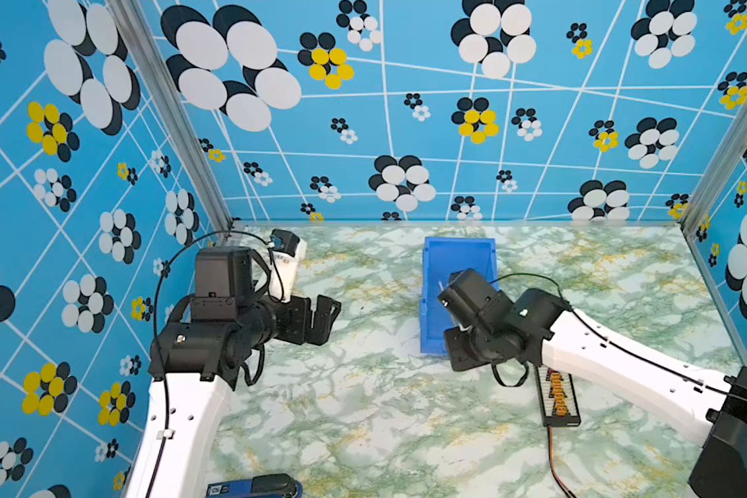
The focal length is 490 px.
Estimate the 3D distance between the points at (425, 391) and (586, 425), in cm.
30.4
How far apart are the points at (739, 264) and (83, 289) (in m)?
1.269
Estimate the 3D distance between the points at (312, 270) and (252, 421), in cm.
36.3
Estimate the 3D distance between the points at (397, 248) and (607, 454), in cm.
62.9
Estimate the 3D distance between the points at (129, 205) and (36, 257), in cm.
21.8
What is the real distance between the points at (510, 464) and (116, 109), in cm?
93.2
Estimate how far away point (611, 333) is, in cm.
53.0
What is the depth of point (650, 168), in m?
1.126
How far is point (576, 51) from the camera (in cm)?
93.2
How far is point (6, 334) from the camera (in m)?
0.637
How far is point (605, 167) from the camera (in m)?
1.127
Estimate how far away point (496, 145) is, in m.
1.096
